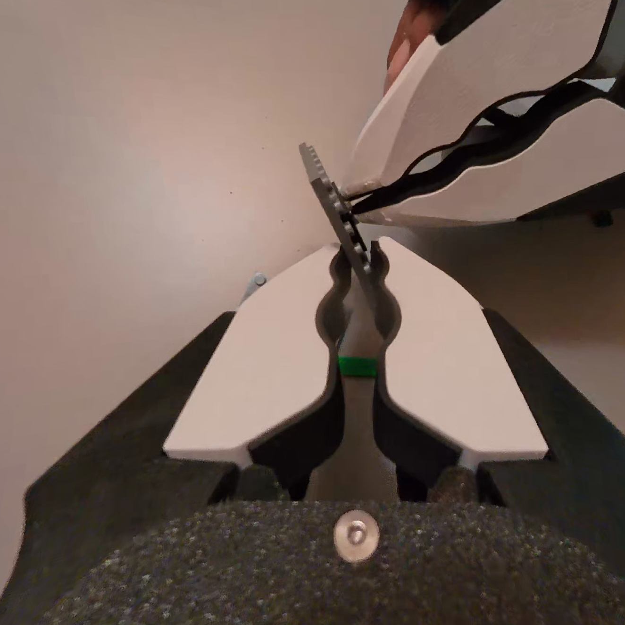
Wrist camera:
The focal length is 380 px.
**Find the distance between the point at 357,529 and the camera.**
5.4 cm

**Is the point at 79,463 or is the point at 331,205 the farther one from the camera?**
The point at 331,205

**depth of the point at 191,78**
20.8 cm

**Depth estimate for the point at 159,220, please.**
19.2 cm

